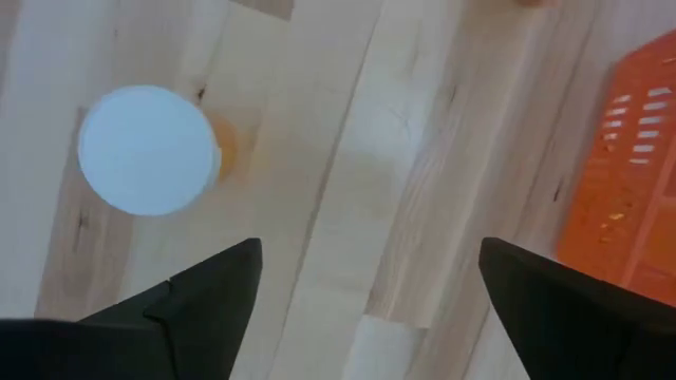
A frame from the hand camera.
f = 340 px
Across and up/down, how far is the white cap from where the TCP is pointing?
0.076 meters left / 0.028 meters up
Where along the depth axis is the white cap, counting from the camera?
0.117 meters
